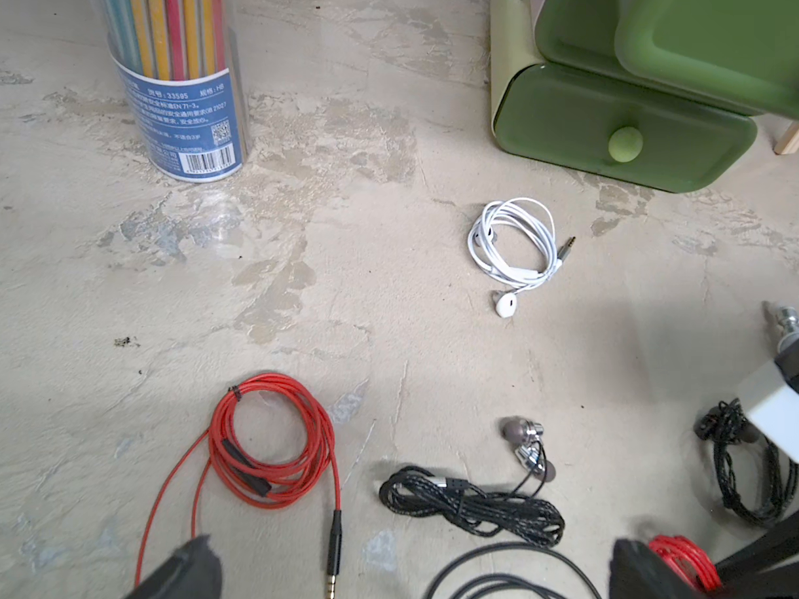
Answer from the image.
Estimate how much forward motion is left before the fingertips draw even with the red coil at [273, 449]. 108 mm more.
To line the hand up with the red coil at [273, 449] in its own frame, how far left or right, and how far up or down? You'd move 74 mm to the left and 71 mm down.
